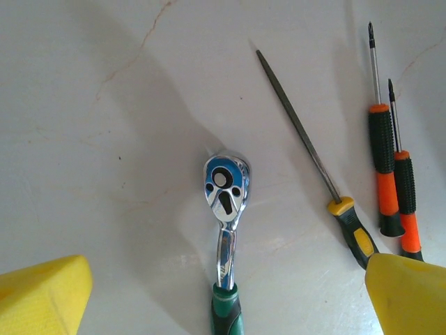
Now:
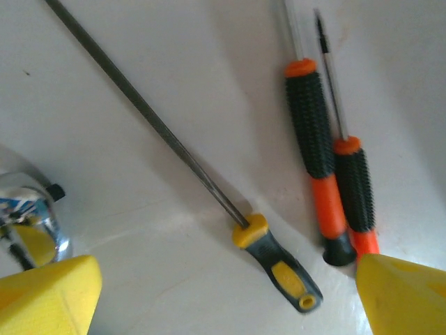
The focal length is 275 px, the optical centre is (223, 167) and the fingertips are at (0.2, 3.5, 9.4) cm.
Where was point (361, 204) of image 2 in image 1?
[408, 194]
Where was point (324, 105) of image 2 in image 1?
[392, 129]
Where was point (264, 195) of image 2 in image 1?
[348, 184]
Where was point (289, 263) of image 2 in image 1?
[364, 229]
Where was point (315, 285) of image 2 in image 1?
[377, 248]
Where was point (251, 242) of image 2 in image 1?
[343, 211]
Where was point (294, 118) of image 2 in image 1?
[371, 136]
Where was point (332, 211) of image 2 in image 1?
[390, 196]
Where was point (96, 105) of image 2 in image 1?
[270, 119]
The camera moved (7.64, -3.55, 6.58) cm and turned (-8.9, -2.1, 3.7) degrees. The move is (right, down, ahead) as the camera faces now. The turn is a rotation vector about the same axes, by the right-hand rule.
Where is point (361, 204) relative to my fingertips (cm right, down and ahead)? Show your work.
In image 1: (408, 194)
Lens distortion: small
Without the rotation = (408, 194) rotated by (8.9, 2.1, -3.7) degrees = (423, 139)
Disparity in y = 139 - 204 = -65 px
Pixels from centre = 139 - 167 = -28 px
Depth = (focal length * move down - pixels from centre * move ahead) / disparity = (275 * (-3.55) - (-28) * 6.58) / (-65) = (-976.25 - (-184.24)) / (-65) = -792.01 / (-65) = 12.2 cm
Right of the camera = (x - centre x) * depth / focal length = (361 - 223) * 12.2 / 275 = 6.1 cm
Down from the camera = (y - centre y) * depth / focal length = (204 - 167) * 12.2 / 275 = 1.6 cm
Offset = (right, down, depth) - fingertips = (6.1, 1.6, 12.2) - (0.2, 3.5, 9.4) = (5.9, -1.9, 2.8) cm
Between the fingers? no
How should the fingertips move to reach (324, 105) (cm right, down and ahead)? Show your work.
In image 1: (392, 129)
Lens distortion: small
Without the rotation = (392, 129) rotated by (8.9, 2.1, -3.7) degrees = (409, 71)
Disparity in x = 409 - 324 = 85 px
Pixels from centre = 409 - 223 = 186 px
Depth = (focal length * move right - pixels from centre * move ahead) / disparity = (275 * 7.64 - 186 * 6.58) / 85 = (2101 - 1223.88) / 85 = 877.12 / 85 = 10.3 cm
Right of the camera = (x - centre x) * depth / focal length = (324 - 223) * 10.3 / 275 = 3.8 cm
Down from the camera = (y - centre y) * depth / focal length = (105 - 167) * 10.3 / 275 = -2.3 cm
Offset = (right, down, depth) - fingertips = (3.8, -2.3, 10.3) - (0.2, 3.5, 9.4) = (3.6, -5.8, 0.9) cm
Between the fingers? no
